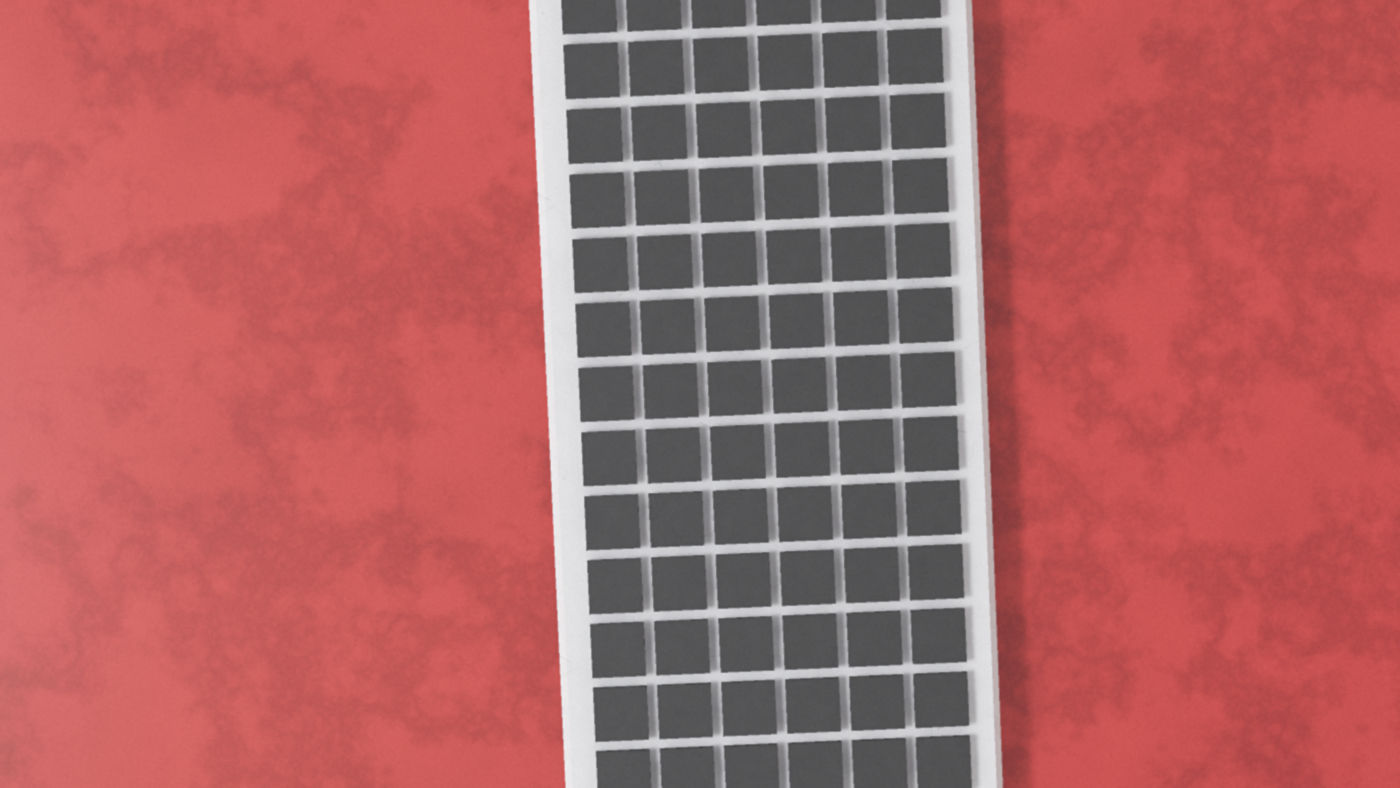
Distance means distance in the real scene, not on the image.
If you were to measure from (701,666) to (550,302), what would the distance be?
0.382 feet

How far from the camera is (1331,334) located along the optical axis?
903 mm

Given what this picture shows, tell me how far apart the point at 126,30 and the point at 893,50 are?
0.750 feet

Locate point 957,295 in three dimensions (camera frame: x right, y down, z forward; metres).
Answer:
(0.076, -0.029, 0.889)

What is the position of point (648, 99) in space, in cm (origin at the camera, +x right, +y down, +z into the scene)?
(-1.5, -8.7, 88.6)

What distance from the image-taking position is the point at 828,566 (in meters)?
0.890

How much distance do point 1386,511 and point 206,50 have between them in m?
0.380

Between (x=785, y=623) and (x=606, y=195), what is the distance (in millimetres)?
137

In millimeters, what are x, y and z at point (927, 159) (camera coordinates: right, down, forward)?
(67, -69, 884)

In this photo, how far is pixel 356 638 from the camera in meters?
0.909

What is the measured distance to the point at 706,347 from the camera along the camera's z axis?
88.7cm

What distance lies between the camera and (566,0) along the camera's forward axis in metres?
0.882

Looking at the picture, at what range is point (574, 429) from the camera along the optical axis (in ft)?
2.924

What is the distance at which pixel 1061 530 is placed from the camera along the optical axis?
2.973 feet

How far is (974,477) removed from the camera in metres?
0.892

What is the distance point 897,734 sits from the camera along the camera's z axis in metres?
0.895

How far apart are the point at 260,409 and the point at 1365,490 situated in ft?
1.092

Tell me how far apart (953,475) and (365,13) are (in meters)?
0.223
